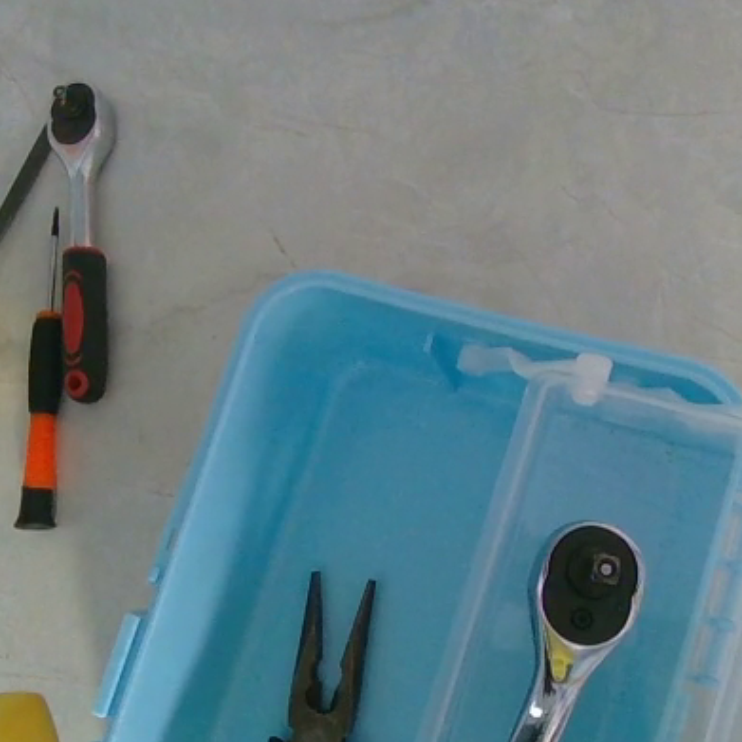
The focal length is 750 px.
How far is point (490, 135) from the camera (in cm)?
30.6
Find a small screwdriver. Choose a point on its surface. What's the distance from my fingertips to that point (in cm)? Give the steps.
Where the fingertips would meet: pixel (424, 731), depth ≈ 9.3 cm
Small screwdriver: pixel (38, 484), depth ≈ 30.8 cm
Forward = object depth - fingertip depth = 30.8 - 9.3 = 21.5 cm
Right of the fingertips ≈ -15.7 cm
Down from the fingertips ≈ -2.1 cm
Straight-line distance = √(forward² + right² + down²) = √(21.5² + (-15.7)² + (-2.1)²) = 26.7 cm
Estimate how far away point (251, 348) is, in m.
0.232
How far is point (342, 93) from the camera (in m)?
0.323
